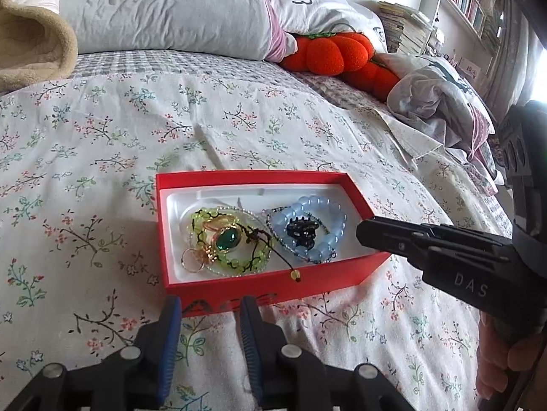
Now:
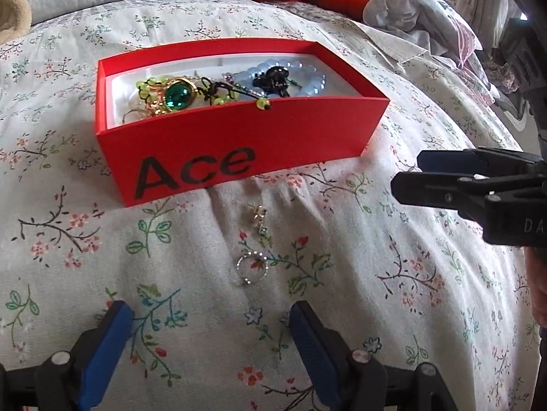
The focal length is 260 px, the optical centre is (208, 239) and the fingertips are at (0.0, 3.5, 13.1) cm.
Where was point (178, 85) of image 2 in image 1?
[229, 231]
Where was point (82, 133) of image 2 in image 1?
[129, 234]
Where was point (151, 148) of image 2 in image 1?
[204, 295]
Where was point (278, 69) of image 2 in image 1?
[310, 222]
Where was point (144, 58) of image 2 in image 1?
[197, 178]
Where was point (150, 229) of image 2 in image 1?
[189, 343]
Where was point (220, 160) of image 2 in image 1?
[250, 296]
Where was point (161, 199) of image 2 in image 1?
[198, 317]
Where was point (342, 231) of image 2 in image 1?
[330, 358]
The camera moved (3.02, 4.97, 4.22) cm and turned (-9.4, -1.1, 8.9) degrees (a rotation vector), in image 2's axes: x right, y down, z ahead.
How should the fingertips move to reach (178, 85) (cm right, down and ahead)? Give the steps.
Same point in image 1: (229, 231)
Lens distortion: too large to triangulate
Depth ≈ 12.5 cm
Right of the camera ≈ -1.7 cm
Down from the camera ≈ -8.5 cm
Offset = (right, down, depth) − fingertips = (-1.7, -8.5, 12.5) − (0.0, 3.5, 13.1) = (-1.7, -12.0, -0.6) cm
Is that point where the fingertips would close? no
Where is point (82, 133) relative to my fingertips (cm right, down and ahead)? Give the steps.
Same point in image 1: (129, 234)
Lens distortion: too large to triangulate
Depth ≈ 16.8 cm
Right of the camera ≈ -9.5 cm
Down from the camera ≈ -7.9 cm
Offset = (right, down, depth) − fingertips = (-9.5, -7.9, 16.8) − (0.0, 3.5, 13.1) = (-9.5, -11.4, 3.7) cm
Is that point where the fingertips would close? no
